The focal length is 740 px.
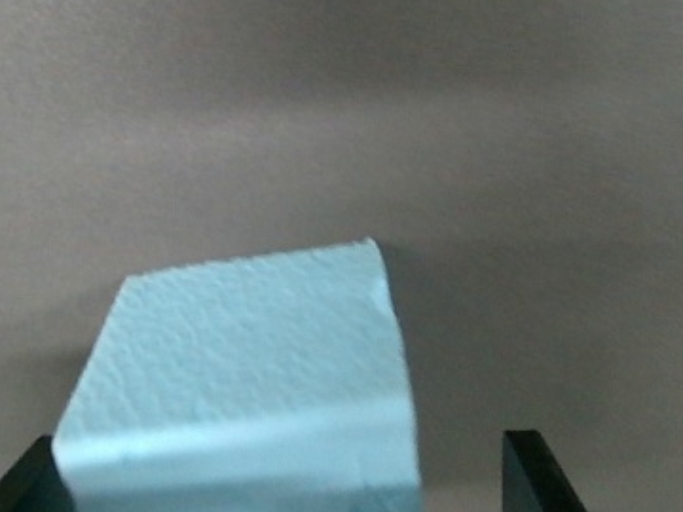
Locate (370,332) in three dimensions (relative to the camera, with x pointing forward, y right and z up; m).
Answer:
(0.131, 0.005, -0.013)

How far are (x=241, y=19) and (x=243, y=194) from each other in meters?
0.038

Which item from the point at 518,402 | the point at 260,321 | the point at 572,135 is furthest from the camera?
the point at 518,402

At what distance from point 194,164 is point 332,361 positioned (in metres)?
0.059

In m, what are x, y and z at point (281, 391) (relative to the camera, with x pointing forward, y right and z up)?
(0.117, -0.009, -0.021)

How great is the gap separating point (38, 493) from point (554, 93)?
0.129 m

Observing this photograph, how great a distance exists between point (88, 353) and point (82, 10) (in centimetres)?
8.0

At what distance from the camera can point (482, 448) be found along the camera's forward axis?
7.61 inches

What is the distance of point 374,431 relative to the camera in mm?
112

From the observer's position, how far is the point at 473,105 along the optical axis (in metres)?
0.156

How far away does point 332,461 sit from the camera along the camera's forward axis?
113mm

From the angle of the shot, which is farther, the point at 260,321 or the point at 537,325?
the point at 537,325

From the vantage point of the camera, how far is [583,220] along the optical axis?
16.8 cm

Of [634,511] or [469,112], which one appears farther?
[634,511]

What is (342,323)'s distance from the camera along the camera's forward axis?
13.5 centimetres

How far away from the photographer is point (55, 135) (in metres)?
0.154

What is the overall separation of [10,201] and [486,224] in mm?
106

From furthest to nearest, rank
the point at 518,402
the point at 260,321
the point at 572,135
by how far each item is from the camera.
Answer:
the point at 518,402
the point at 572,135
the point at 260,321

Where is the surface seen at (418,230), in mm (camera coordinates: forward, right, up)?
(167, 17, 6)

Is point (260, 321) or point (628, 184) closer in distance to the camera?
point (260, 321)

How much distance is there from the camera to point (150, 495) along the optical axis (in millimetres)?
115

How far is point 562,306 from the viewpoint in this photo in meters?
0.177
